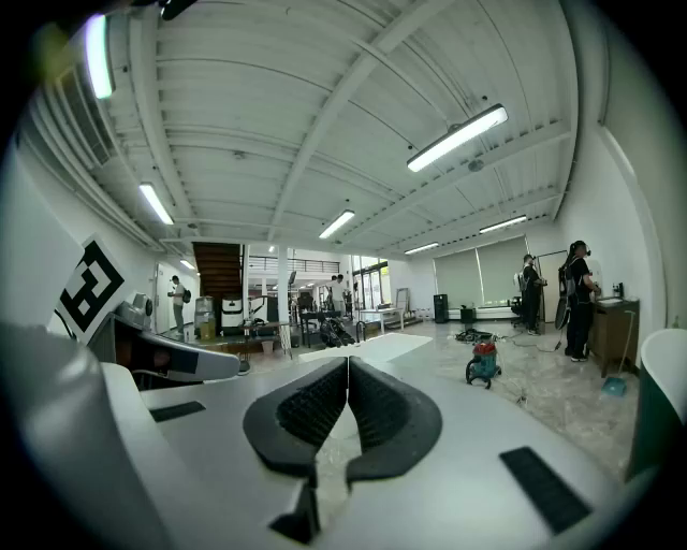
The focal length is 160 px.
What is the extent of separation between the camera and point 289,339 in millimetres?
3885

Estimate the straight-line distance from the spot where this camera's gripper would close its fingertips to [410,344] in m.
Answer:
2.060

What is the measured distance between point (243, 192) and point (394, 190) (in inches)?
101.97

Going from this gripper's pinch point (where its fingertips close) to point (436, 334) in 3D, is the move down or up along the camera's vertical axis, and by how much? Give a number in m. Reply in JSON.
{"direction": "down", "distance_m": 1.546}

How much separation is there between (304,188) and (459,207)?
10.933 feet

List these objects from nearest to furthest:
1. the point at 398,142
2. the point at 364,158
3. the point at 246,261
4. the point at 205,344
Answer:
the point at 398,142
the point at 364,158
the point at 205,344
the point at 246,261

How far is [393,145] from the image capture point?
5.503 ft

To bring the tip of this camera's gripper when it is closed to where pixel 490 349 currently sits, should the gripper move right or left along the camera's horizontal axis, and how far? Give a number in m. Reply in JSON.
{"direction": "right", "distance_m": 1.779}

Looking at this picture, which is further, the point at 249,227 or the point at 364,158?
the point at 249,227

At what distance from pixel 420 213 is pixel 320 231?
2.500 m

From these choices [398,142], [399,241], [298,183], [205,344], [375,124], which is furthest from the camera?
[399,241]

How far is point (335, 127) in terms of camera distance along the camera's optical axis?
4.611 ft

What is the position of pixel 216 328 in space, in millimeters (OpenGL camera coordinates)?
(-3759, -1530, -3824)

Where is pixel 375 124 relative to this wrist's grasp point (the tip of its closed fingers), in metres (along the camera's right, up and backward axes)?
(0.313, 1.694, -1.273)

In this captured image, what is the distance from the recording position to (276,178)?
212.3cm

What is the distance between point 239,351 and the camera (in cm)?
325.0

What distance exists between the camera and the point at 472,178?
2138 mm

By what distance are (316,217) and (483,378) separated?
13.020 ft

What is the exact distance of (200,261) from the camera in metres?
3.697

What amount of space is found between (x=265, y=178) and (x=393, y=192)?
7.007 ft

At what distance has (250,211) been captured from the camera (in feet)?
9.257

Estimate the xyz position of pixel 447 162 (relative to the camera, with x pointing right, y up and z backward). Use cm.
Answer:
(146.5, 164.5, -188.0)

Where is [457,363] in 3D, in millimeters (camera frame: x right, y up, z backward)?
(1768, -1414, -2114)

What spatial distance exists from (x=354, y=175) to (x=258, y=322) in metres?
3.188

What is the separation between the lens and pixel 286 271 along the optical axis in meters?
4.201

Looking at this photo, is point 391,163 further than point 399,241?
No

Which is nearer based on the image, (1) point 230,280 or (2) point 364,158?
(2) point 364,158
